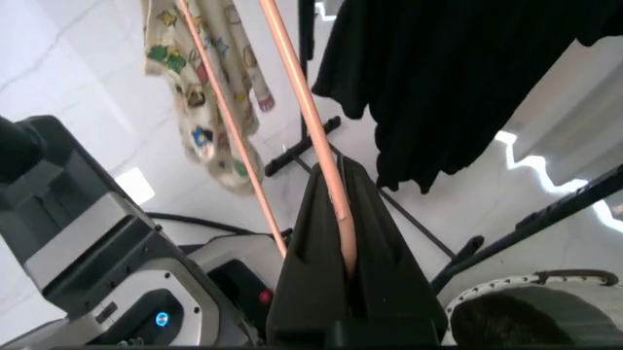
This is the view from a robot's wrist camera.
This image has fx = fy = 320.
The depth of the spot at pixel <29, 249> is 42cm.
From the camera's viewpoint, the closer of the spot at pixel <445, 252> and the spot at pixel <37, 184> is the spot at pixel <37, 184>.
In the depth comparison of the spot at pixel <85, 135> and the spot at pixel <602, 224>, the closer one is the spot at pixel <602, 224>.
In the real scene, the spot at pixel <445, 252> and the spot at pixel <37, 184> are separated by 115cm, point to point.
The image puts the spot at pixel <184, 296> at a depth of 39cm.
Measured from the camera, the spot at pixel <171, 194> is 121cm away.
